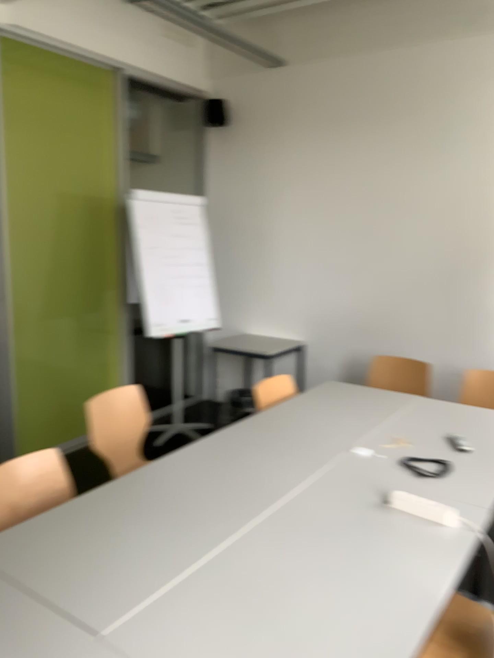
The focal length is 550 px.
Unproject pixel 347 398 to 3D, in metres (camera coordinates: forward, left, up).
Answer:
(3.19, -0.58, -0.44)

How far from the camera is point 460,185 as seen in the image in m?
4.02

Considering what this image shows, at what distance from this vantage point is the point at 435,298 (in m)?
4.23

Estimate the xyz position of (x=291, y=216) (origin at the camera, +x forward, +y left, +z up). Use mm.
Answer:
(4859, -392, 929)

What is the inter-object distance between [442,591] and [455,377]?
2958 millimetres

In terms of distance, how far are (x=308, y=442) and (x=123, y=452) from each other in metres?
0.98

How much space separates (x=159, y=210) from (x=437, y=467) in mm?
2698

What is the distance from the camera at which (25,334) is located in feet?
12.3

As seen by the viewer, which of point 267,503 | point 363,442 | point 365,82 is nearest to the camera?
point 267,503

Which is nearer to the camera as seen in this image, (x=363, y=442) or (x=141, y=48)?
(x=363, y=442)

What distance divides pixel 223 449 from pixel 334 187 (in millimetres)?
2917

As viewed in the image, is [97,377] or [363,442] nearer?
[363,442]

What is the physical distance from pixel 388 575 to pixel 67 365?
3131 mm

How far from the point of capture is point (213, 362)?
4582mm

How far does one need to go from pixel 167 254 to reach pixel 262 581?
2.94 metres

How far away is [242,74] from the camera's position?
16.2ft

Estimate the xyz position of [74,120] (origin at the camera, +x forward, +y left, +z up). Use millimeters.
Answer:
(3914, 1210, 1421)

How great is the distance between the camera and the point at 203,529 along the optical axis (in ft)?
5.58

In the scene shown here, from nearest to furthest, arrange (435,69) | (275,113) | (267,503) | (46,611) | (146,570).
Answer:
(46,611) < (146,570) < (267,503) < (435,69) < (275,113)

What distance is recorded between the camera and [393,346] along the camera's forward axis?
445cm

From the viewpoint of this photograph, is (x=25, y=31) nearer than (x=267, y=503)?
No

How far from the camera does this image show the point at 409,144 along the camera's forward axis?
13.8 feet

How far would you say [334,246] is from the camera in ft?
15.3
